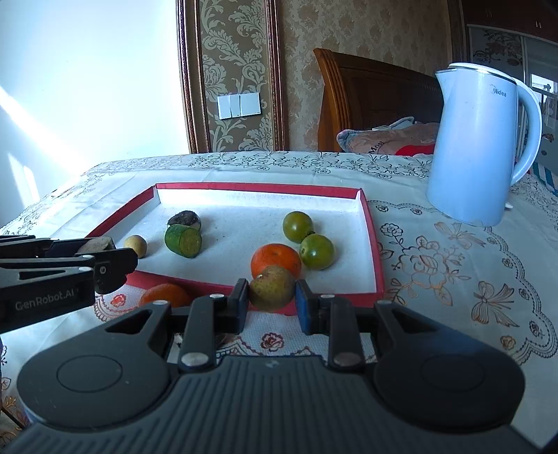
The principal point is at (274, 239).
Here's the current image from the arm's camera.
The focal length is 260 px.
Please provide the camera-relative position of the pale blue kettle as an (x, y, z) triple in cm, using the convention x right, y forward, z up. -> [28.8, 28.2, 6.9]
